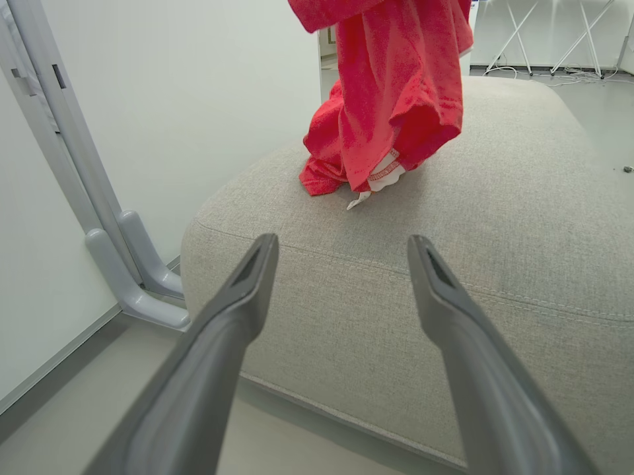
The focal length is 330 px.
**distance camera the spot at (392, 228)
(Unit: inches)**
12.4 in

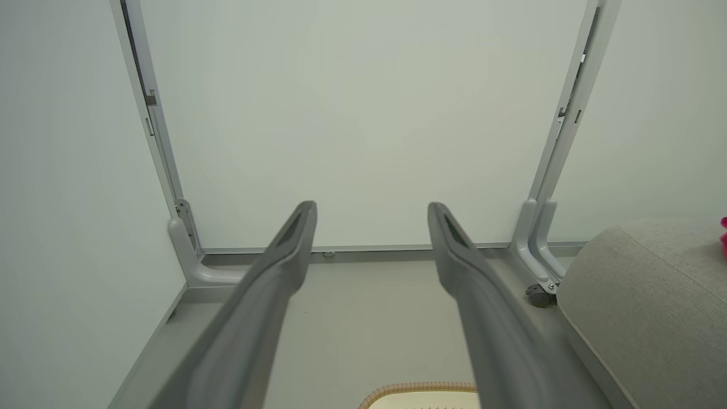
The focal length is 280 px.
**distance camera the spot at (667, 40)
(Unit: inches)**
24.8 in

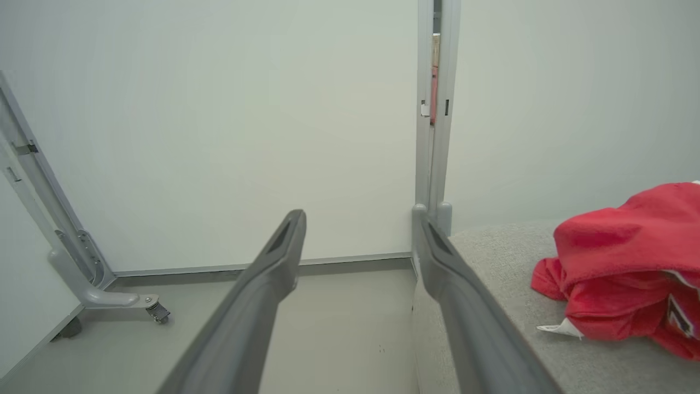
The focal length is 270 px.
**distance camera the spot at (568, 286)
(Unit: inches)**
9.0 in

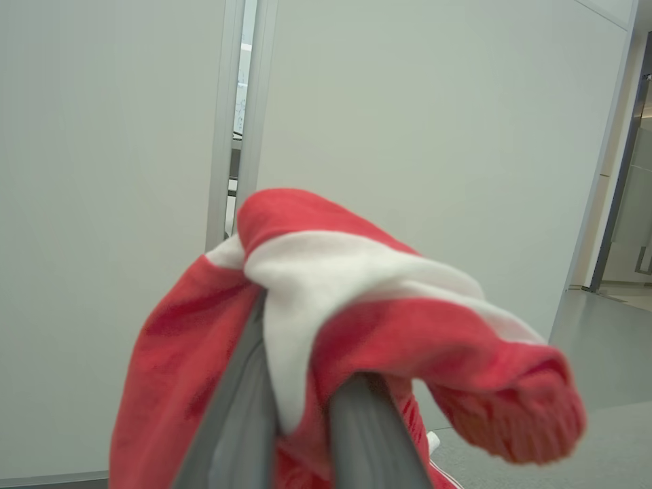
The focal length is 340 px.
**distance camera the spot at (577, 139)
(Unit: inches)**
36.0 in

